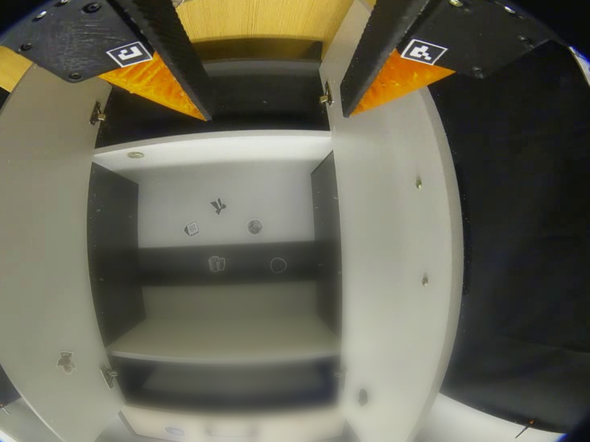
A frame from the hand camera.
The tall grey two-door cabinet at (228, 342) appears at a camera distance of 46.5 centimeters.
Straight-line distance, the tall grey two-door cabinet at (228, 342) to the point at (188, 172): 46.7 centimeters.
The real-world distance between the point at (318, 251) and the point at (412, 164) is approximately 45.4 centimeters.
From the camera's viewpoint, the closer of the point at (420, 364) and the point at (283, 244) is the point at (420, 364).
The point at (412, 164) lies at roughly 21.6 centimeters from the camera.
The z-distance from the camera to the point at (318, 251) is 64.3 centimeters.
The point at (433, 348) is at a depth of 17.5 centimeters.
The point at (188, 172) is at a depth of 59.8 centimeters.
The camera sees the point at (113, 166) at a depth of 44.8 centimeters.
